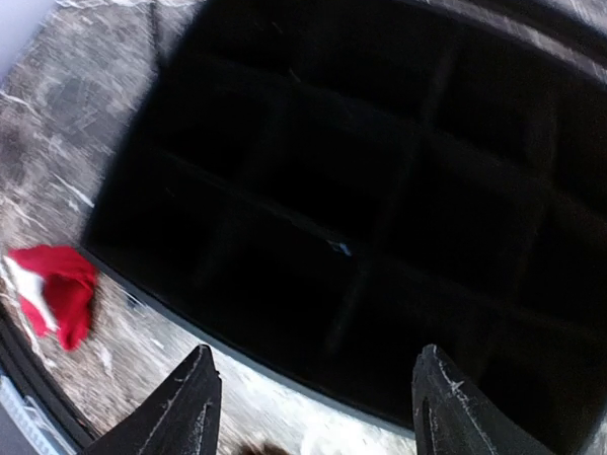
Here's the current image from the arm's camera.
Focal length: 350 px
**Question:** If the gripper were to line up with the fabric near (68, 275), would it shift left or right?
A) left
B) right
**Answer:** A

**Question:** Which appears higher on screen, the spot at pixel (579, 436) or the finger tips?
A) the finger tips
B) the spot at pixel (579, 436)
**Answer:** A

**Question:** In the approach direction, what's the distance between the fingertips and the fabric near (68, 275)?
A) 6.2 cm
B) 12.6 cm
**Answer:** B

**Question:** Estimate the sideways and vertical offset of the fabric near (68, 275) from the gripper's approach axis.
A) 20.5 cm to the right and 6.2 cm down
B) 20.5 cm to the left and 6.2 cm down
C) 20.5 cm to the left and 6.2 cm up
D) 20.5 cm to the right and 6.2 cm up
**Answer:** B

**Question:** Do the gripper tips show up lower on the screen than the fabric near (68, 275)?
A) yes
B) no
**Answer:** A

